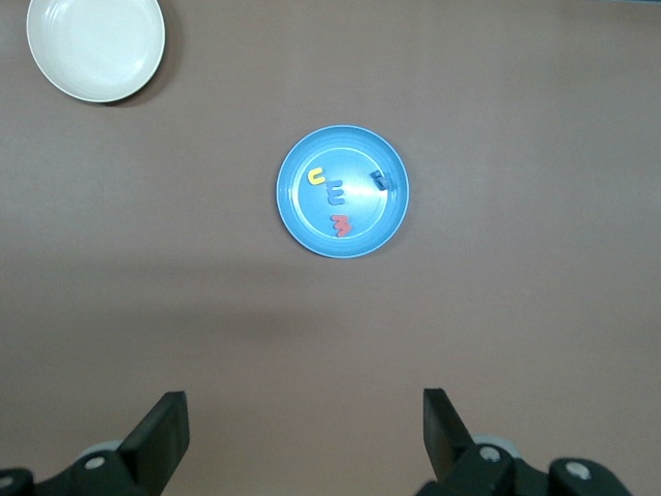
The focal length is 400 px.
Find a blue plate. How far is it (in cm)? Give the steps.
Position in the image: (367, 217)
Opposite edges: (276, 192), (409, 192)
Span in pixels = 409 - 276 = 133 px
True span ~ 19.8 cm
Depth = focal length * true span / span in pixels = 400 * 19.8 / 133 = 59.5 cm
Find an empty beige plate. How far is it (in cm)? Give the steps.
Position in the image: (96, 47)
Opposite edges: (31, 51), (163, 51)
Span in pixels = 163 - 31 = 132 px
True span ~ 18.9 cm
Depth = focal length * true span / span in pixels = 400 * 18.9 / 132 = 57.3 cm
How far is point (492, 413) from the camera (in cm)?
64.3
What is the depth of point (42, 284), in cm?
62.6
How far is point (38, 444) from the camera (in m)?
0.646
